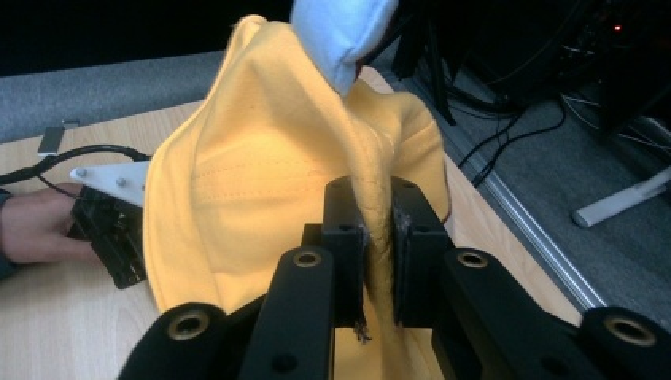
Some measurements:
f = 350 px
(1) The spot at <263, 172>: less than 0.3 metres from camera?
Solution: yep
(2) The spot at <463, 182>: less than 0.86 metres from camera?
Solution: yep
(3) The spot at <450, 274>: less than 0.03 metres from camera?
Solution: nope
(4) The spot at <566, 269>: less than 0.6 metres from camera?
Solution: nope
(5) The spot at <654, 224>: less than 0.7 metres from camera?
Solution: nope
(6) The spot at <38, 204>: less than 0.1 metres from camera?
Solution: nope
